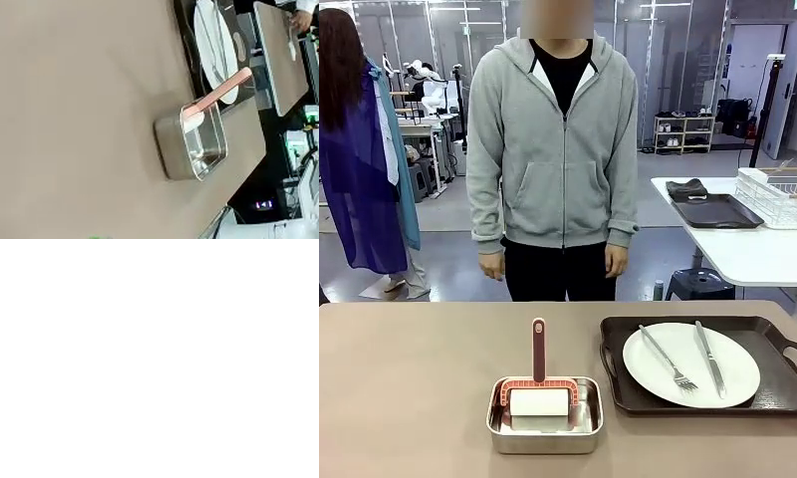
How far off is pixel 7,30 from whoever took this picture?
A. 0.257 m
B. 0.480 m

B. 0.480 m

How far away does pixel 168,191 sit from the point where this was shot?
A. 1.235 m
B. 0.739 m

B. 0.739 m

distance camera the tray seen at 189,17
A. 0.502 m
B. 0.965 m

B. 0.965 m

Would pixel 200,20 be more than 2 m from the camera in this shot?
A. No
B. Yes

A. No

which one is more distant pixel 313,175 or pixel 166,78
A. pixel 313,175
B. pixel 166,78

A. pixel 313,175

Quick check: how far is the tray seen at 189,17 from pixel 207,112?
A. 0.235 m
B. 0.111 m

A. 0.235 m

